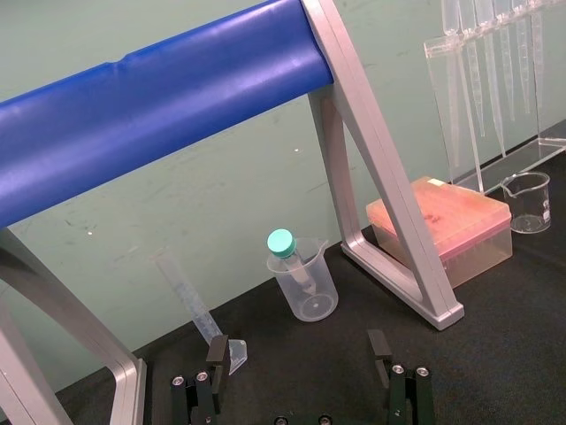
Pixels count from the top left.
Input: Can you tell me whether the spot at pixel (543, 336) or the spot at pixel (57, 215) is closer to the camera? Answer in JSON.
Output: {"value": "spot at pixel (543, 336)"}
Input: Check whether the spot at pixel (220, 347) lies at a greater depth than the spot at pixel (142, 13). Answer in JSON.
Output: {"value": false}
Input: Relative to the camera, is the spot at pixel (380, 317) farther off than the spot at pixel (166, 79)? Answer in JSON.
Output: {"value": true}
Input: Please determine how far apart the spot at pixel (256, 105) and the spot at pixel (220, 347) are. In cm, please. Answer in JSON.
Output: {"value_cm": 16.0}
